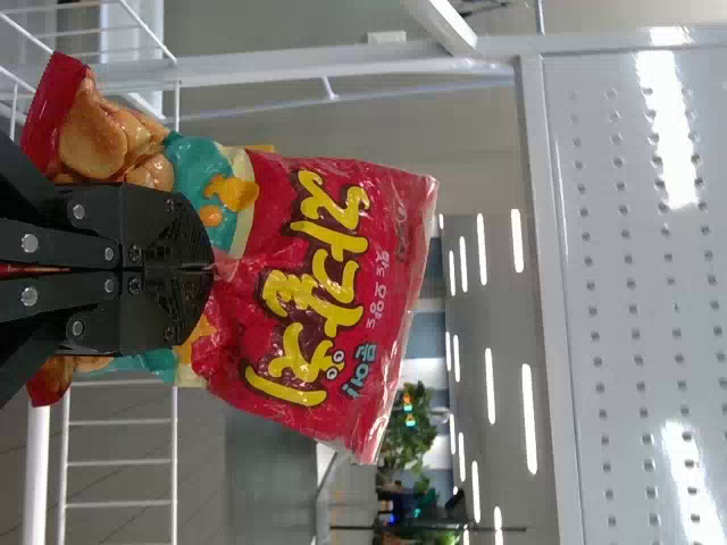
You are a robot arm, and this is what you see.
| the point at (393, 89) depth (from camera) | 1238 mm. |
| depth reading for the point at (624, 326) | 282 mm. |
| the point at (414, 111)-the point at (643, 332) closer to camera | The point at (643, 332). |
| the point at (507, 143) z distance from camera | 1322 mm. |
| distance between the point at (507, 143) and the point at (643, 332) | 1147 mm. |
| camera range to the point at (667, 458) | 273 mm. |
